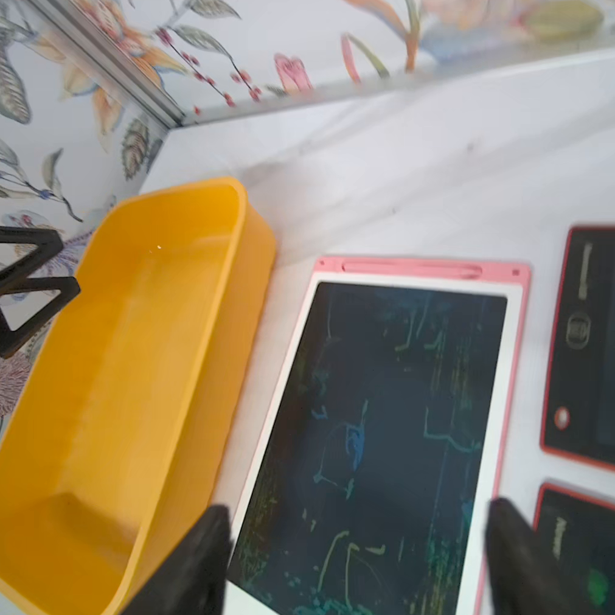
How far should I advance the hand so its fingertips are level with the pink tablet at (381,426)?
Answer:
about 16.1 centimetres
Please say whether the pink tablet lies to the right of the robot's hand. Reply YES or NO.
Answer:
YES
